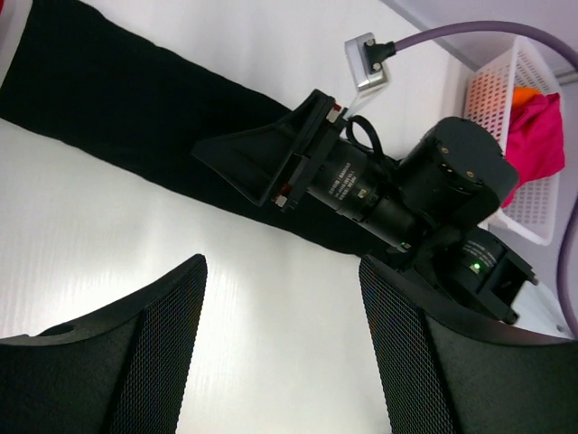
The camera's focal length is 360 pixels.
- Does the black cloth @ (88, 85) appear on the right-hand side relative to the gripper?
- Nope.
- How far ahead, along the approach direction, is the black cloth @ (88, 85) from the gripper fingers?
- 225 mm.
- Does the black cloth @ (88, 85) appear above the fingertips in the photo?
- Yep.
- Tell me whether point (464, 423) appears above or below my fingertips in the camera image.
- Below.
